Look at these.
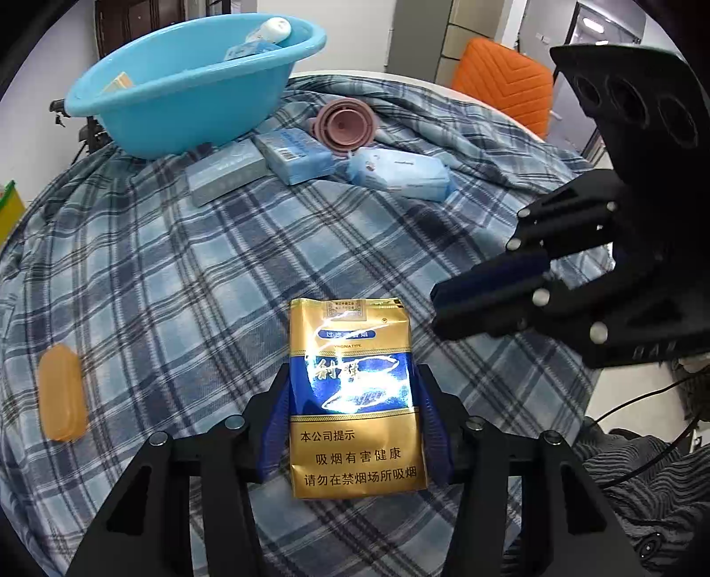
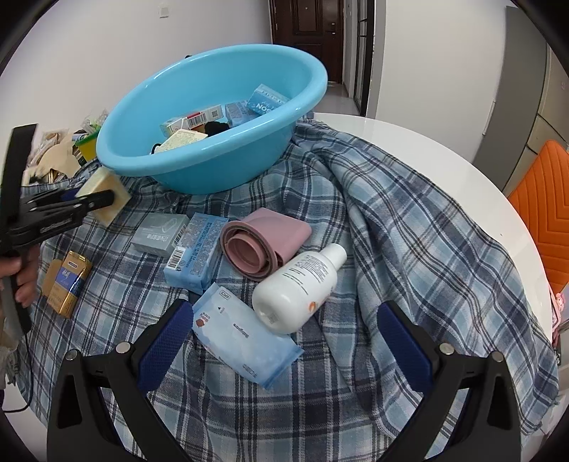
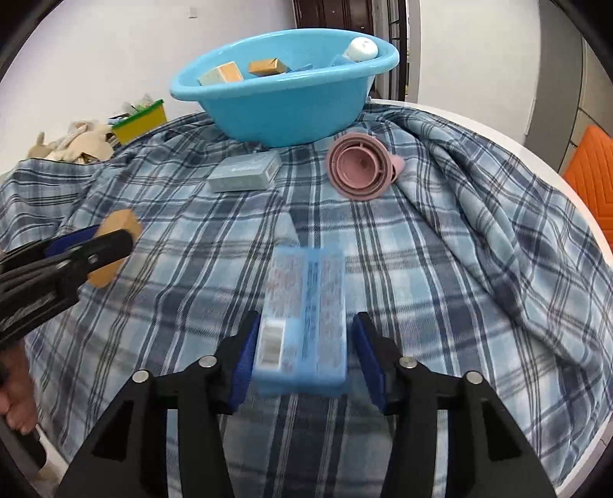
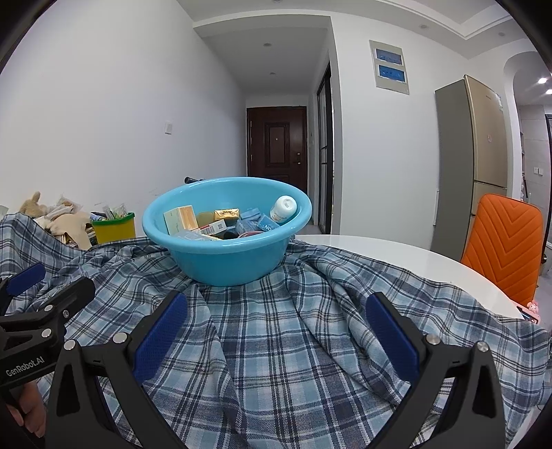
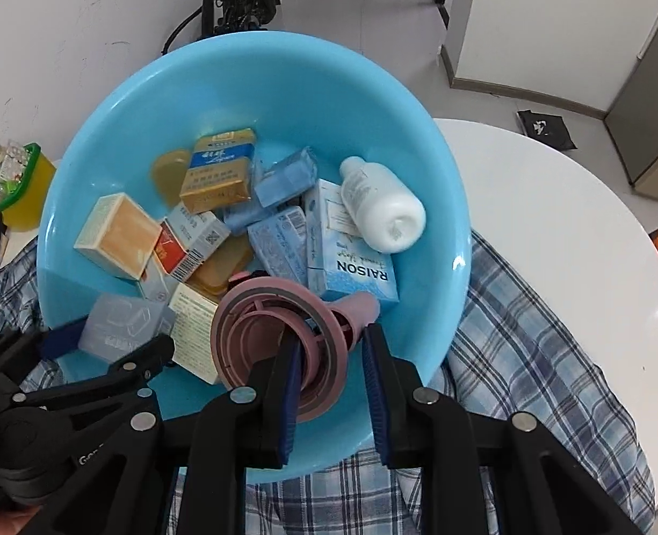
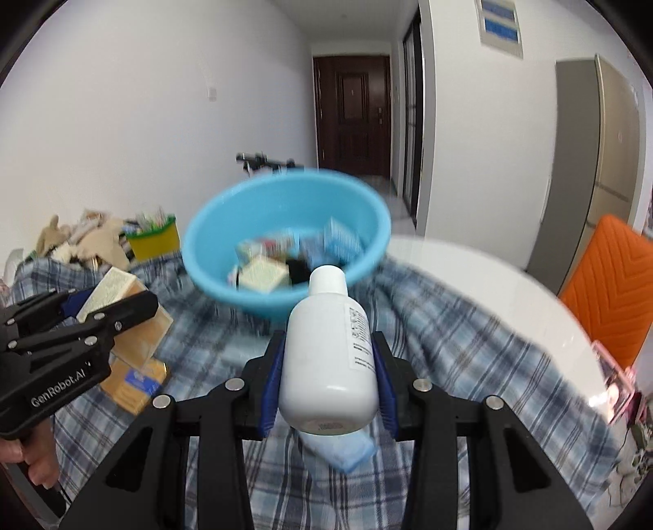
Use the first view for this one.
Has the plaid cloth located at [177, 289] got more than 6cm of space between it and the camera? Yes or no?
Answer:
yes
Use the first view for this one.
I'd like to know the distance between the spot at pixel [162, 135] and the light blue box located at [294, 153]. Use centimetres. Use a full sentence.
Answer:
The light blue box located at [294, 153] lies at a distance from the spot at pixel [162, 135] of about 13.7cm.
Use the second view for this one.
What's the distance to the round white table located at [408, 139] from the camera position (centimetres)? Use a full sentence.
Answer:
Measured from the camera, the round white table located at [408, 139] is 35.7cm away.
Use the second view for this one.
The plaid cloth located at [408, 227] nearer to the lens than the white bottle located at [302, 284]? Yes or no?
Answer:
no
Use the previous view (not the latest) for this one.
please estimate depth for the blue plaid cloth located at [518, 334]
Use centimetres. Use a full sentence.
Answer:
The blue plaid cloth located at [518, 334] has a depth from the camera of 24.3cm.
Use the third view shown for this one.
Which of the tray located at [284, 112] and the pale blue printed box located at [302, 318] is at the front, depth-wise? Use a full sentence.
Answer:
Comparing how far the tray located at [284, 112] and the pale blue printed box located at [302, 318] are from the camera, the nearer is the pale blue printed box.
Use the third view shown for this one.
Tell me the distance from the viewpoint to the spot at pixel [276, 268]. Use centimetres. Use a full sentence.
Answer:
The distance between the camera and the spot at pixel [276, 268] comes out to 12.7cm.
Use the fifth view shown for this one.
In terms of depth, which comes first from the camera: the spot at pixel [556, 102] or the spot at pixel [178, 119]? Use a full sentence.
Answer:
In the comparison between the spot at pixel [556, 102] and the spot at pixel [178, 119], the closer to the camera is the spot at pixel [178, 119].
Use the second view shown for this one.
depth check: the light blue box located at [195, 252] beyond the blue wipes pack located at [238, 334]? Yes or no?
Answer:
yes
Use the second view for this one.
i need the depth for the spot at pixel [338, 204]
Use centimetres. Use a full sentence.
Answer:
From where the picture was taken, the spot at pixel [338, 204] is about 22.0cm away.
